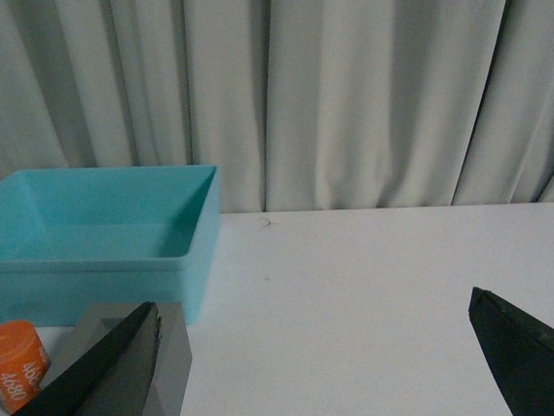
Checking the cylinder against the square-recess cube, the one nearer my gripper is the square-recess cube.
